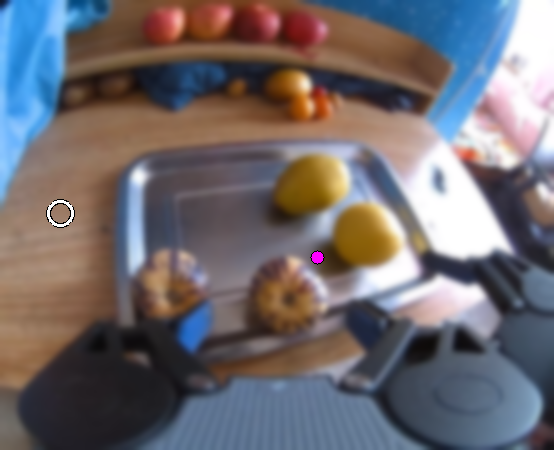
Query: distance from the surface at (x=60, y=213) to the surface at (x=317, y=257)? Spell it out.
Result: twenty-six centimetres
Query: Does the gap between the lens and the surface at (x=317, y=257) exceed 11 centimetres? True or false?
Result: true
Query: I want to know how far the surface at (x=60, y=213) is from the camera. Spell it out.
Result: twenty centimetres
